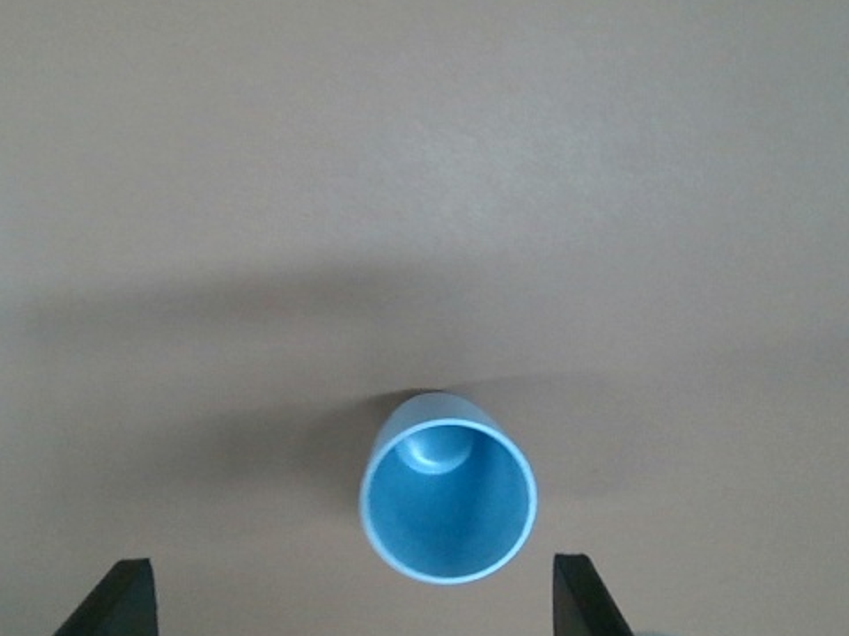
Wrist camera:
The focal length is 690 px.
<question>How far is the light-blue cup from where the fingertips are, in cm? Format: JSON</question>
<answer>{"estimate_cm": 23.7}</answer>
